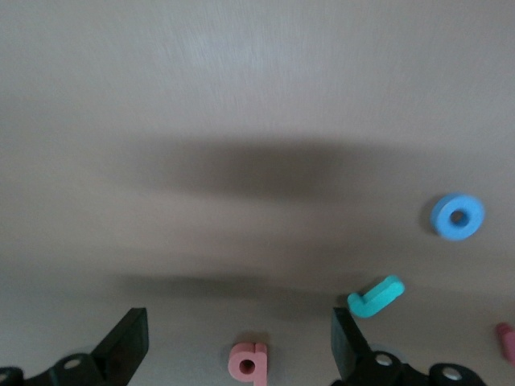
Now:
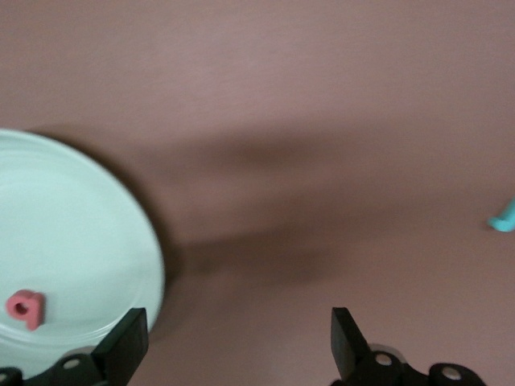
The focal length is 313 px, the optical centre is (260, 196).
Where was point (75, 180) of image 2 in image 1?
out of view
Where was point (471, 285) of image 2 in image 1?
[307, 370]
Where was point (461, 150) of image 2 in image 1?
[326, 194]
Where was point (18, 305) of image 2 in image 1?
out of view
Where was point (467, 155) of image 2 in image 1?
[332, 203]
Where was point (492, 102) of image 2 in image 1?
[379, 143]
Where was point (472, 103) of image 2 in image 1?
[353, 135]
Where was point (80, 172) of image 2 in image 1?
out of view
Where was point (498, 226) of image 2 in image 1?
[352, 307]
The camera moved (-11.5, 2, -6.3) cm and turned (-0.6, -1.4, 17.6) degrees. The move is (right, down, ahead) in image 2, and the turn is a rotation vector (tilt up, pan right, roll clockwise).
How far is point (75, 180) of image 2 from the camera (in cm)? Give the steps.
In image 1: out of view, so can't triangulate
Depth by eye: about 22.3 cm
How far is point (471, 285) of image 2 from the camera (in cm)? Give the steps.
In image 1: (307, 370)
Lens distortion: small
With the camera's turn undone = (307, 370) rotated by (0.6, 1.4, -17.6) degrees = (364, 343)
Parallax in x = 364 - 471 = -107 px
Pixels from centre = 364 - 260 = 104 px
Depth = (focal length * move right - pixels from centre * move ahead) / parallax = (313 * (-11.5) - 104 * (-6.3)) / (-107) = (-3599.5 - (-655.2)) / (-107) = -2944.3 / (-107) = 27.5 cm
